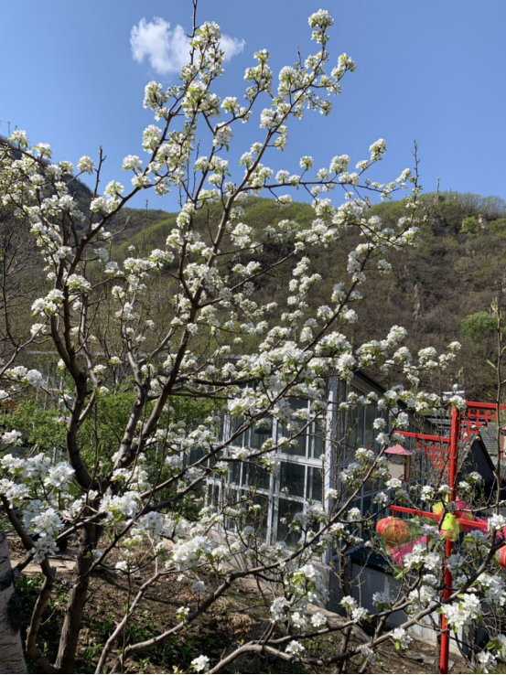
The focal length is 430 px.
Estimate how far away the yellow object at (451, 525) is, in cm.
267.4
